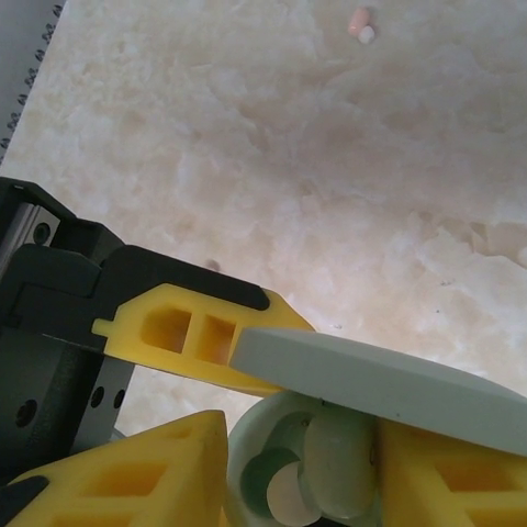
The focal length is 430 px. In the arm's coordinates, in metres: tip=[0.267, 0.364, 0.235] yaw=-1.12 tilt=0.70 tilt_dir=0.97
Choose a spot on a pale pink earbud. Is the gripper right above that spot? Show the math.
Pale pink earbud: at (359, 21)
Going straight down, the gripper lands at: (300, 431)
Offset right in the picture ≈ -0.032 m (measured in the arm's xy plane; from this camera angle, the point appears right of the landing spot)
Offset up in the picture ≈ 0.257 m
Picture right, in the arm's axes = (cos(yaw), sin(yaw)) = (cos(-1.12), sin(-1.12)) = (0.436, -0.900)
Picture up, in the arm's axes = (-sin(yaw), cos(yaw)) = (0.900, 0.436)
Move = offset right × picture right + offset up × picture up = -0.032 × (0.436, -0.900) + 0.257 × (0.900, 0.436) = (0.217, 0.141) m
New position = tip + move = (0.267, 0.364) + (0.217, 0.141) = (0.484, 0.505) m
Distance to move = √(0.217² + 0.141²) = 0.259 m
Lined up (within 0.02 m)? 0.259 ≥ 0.02, so no
